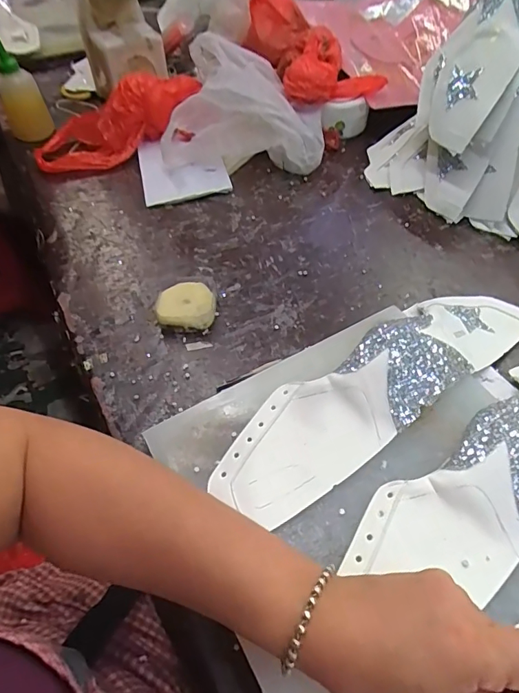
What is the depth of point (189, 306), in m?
0.499
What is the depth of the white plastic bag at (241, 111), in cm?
72.1
